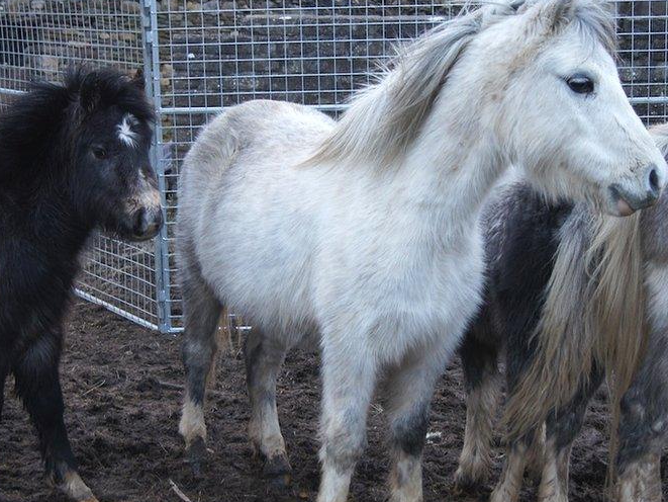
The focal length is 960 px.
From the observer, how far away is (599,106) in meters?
3.19

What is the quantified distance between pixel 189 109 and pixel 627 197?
4.20 m

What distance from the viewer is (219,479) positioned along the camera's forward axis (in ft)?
15.1

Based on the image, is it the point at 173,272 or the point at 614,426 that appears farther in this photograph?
the point at 173,272

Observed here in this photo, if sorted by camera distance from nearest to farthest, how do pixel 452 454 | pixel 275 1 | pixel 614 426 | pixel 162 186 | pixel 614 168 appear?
1. pixel 614 168
2. pixel 614 426
3. pixel 452 454
4. pixel 162 186
5. pixel 275 1

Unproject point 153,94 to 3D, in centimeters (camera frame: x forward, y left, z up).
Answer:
(665, 125, 108)

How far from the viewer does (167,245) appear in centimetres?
686

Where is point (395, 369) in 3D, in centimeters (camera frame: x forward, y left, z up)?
(374, -24, -46)

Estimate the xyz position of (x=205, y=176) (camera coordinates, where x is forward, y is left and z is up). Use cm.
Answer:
(474, 63, 37)

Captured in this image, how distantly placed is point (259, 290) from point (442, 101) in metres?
1.13

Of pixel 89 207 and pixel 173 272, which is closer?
pixel 89 207

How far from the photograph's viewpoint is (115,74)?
4.10 metres

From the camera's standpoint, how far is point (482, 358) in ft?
14.9

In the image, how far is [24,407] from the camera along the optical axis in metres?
4.34

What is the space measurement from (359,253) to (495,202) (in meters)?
1.08

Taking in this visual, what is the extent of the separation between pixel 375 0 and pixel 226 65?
1757 millimetres

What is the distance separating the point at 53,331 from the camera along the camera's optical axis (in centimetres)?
424

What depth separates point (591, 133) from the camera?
3196 millimetres

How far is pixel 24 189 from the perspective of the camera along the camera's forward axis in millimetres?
4157

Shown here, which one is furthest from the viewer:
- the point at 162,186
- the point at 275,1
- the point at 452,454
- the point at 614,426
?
the point at 275,1

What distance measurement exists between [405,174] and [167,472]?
2.04 metres

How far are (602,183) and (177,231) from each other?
2.45 meters

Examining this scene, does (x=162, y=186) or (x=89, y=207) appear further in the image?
(x=162, y=186)
